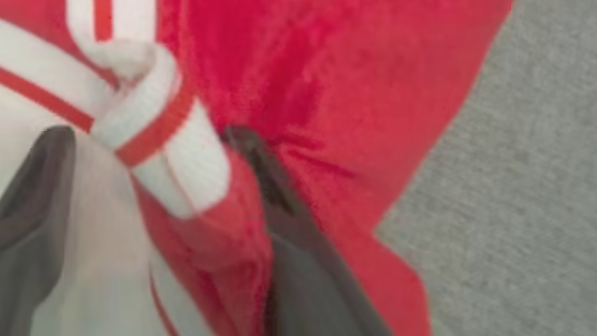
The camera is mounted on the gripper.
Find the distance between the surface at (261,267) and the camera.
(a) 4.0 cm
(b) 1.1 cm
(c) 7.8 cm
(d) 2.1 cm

c

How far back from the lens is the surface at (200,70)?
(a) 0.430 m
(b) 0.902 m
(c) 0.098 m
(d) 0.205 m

c

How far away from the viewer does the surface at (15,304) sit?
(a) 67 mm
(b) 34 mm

a

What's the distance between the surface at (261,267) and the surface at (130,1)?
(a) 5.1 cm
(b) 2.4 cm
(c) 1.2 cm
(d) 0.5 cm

a

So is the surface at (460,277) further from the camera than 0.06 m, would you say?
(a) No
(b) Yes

b

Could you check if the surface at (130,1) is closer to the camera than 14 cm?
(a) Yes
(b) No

a

